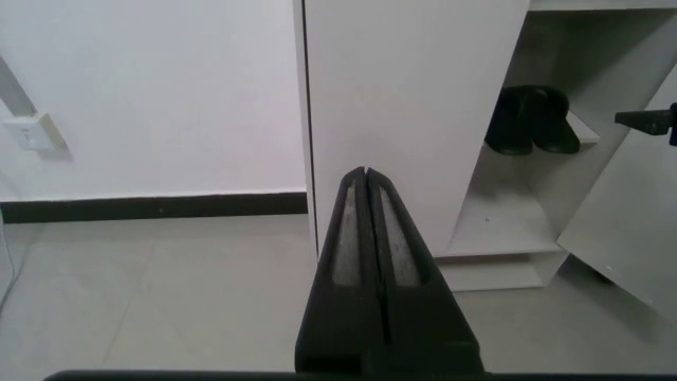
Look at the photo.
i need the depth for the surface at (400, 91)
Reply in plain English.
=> The range from the camera to the surface at (400, 91) is 31.5cm.
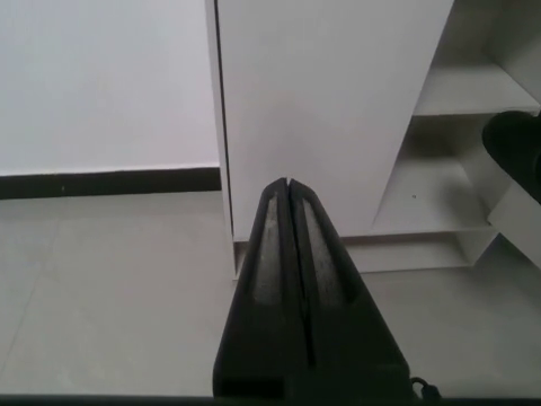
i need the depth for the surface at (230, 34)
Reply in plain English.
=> The range from the camera to the surface at (230, 34) is 28.1cm.
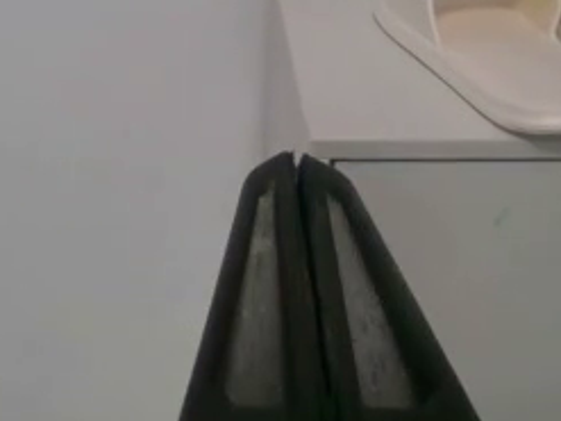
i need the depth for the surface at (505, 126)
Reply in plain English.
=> The range from the camera to the surface at (505, 126) is 25.7cm.
